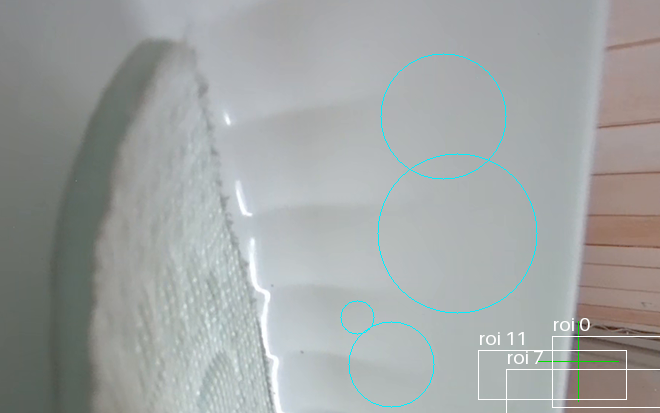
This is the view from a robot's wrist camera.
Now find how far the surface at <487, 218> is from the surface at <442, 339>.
About 3.1cm apart.
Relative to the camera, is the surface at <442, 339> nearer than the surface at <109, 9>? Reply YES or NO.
NO.
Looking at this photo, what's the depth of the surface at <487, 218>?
Depth: 11.1cm.
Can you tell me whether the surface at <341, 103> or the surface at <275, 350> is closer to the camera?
It looks like the surface at <341, 103> is nearer.
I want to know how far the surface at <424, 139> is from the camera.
I'd estimate 10.6cm.
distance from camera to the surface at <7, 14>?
7.0cm or so.
